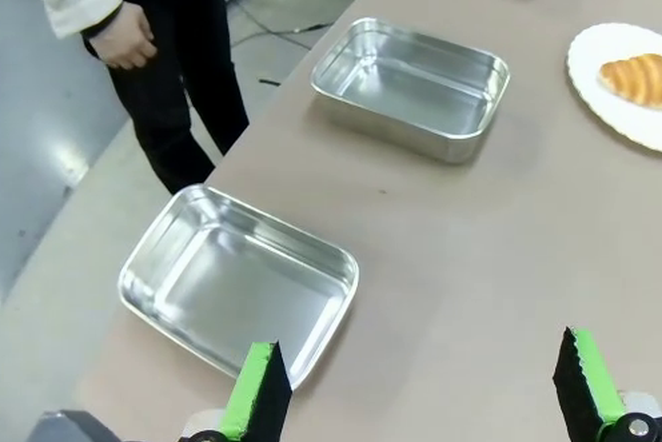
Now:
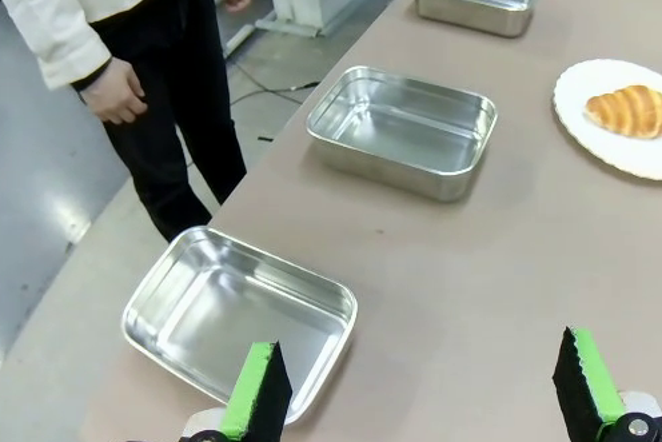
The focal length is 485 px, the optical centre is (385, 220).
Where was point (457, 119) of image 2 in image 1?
[467, 78]
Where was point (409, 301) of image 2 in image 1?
[411, 265]
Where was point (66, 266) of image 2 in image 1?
[63, 211]
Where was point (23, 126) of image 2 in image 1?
[21, 69]
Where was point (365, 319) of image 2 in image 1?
[365, 283]
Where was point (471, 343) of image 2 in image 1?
[472, 312]
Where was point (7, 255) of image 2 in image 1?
[4, 201]
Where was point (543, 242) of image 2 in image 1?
[550, 210]
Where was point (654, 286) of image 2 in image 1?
[659, 263]
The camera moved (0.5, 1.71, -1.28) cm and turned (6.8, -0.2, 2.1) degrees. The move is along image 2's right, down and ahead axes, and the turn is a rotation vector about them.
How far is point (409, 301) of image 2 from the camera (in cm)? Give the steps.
Same point in image 1: (411, 265)
Lens distortion: small
With the camera's turn undone = (411, 265) rotated by (-6.8, 0.2, -2.1) degrees = (416, 323)
Disparity in y = 323 − 301 = 22 px
Pixels from centre = 323 − 220 = 103 px
Depth = (focal length × move down − pixels from centre × move ahead) / disparity = (485 × 1.71 − 103 × (-1.28)) / 22 = (829.35 − (-131.84)) / 22 = 961.19 / 22 = 43.7 cm
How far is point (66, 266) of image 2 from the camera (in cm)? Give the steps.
Same point in image 1: (63, 211)
Lens distortion: too large to triangulate
Estimated depth ≈ 151.9 cm
